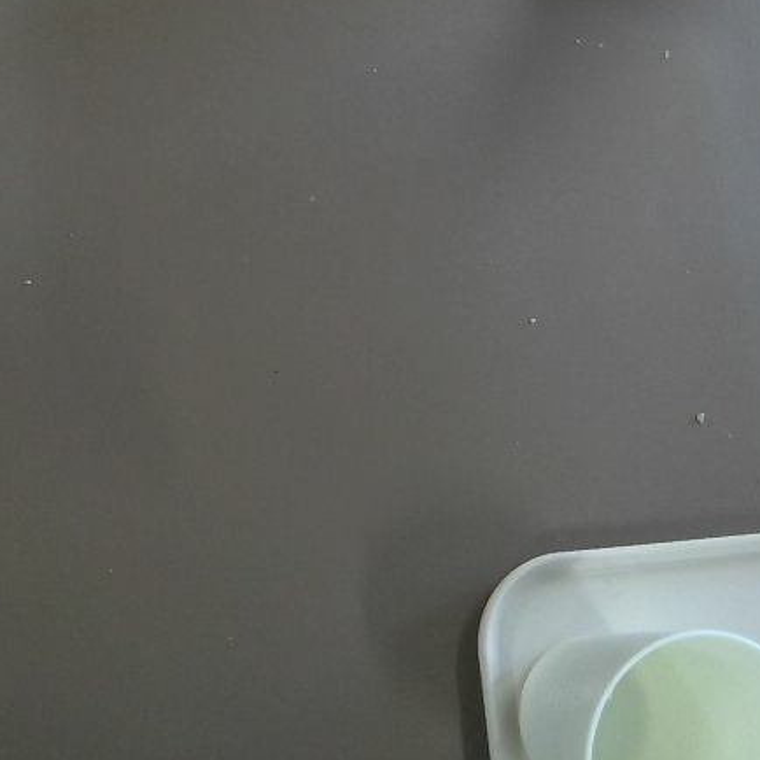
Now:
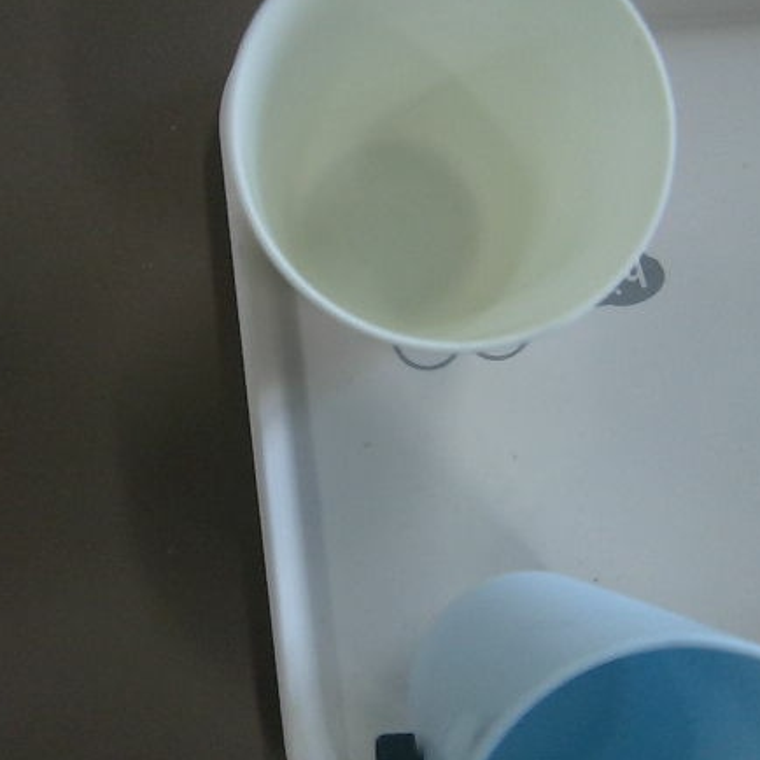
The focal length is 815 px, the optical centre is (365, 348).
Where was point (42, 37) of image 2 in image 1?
[346, 569]
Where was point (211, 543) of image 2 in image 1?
out of view
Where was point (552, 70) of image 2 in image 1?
[731, 677]
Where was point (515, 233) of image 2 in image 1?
[679, 732]
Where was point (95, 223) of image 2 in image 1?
[381, 710]
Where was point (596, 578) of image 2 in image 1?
out of view
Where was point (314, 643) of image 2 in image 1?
out of view
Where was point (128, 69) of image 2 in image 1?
[403, 592]
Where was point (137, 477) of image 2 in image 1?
out of view
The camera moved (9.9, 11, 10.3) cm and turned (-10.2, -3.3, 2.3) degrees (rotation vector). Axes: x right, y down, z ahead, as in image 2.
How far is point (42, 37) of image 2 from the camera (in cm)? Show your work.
Same point in image 1: (346, 569)
Lens distortion: small
Without the rotation = (346, 569) rotated by (10.2, 3.3, -2.3) degrees = (399, 419)
Shift in y = 419 - 37 = 382 px
Pixels from centre = 419 - 348 = 71 px
Depth = (focal length × move down - pixels from centre × move ahead) / shift = (815 × 11 - 71 × 10.3) / 382 = (8965 - 731.3) / 382 = 8233.7 / 382 = 21.6 cm
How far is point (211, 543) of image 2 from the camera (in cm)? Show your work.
Same point in image 1: out of view, so can't triangulate
Depth by eye ≈ 21.1 cm
